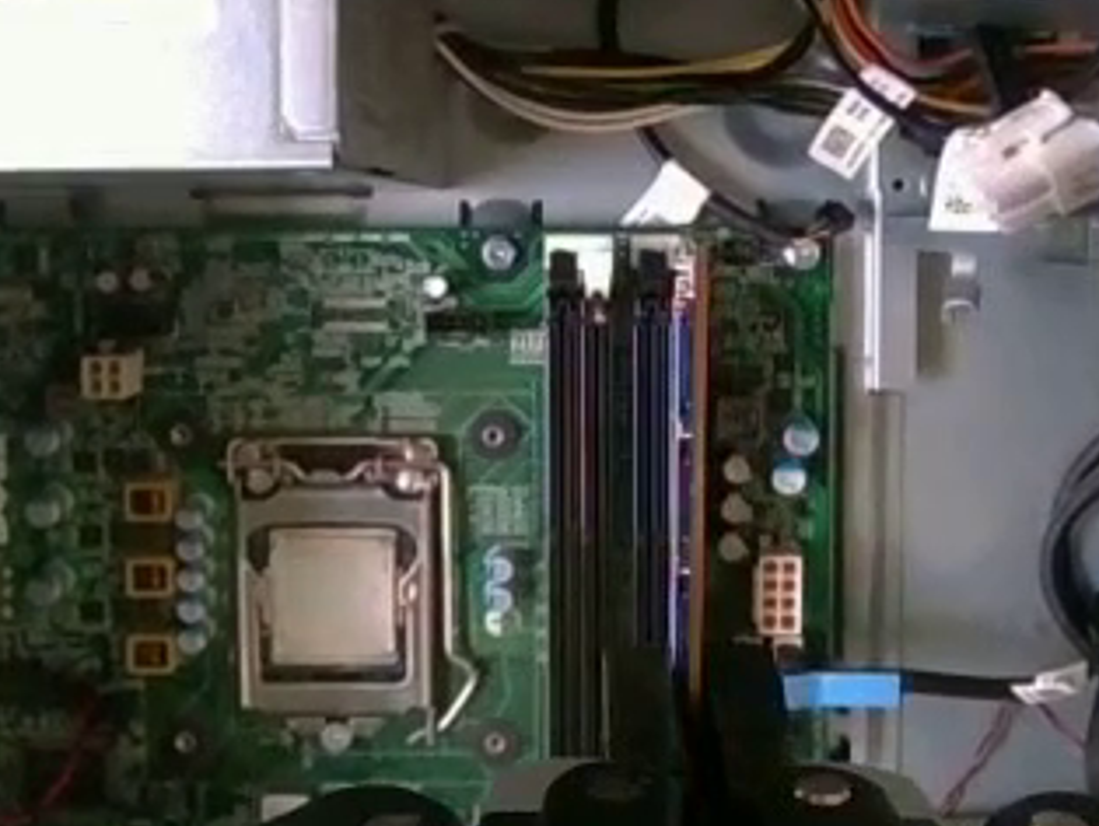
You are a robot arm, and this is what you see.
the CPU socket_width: 47 millimetres.
